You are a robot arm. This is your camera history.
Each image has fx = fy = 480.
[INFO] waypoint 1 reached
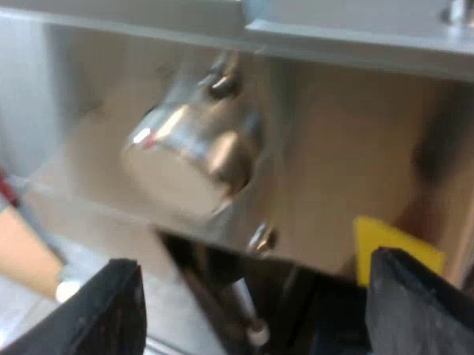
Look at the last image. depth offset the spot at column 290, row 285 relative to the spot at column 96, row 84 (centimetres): 20.4
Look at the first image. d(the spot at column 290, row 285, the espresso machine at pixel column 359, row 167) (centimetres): 24.3
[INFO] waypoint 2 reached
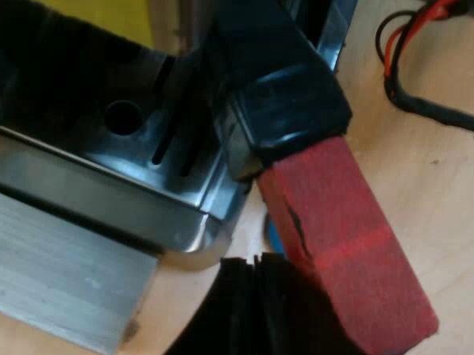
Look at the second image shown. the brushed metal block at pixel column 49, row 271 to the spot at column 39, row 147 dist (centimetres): 6.1
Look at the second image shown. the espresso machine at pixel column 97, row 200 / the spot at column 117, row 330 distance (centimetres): 6.4
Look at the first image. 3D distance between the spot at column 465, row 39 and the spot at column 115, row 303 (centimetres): 8.8
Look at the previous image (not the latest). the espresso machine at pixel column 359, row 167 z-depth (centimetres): 13.1
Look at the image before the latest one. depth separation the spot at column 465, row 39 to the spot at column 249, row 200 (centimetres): 7.2
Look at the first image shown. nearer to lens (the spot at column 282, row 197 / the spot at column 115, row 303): spot at column 115, row 303
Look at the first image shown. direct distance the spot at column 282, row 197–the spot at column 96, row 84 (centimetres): 7.0
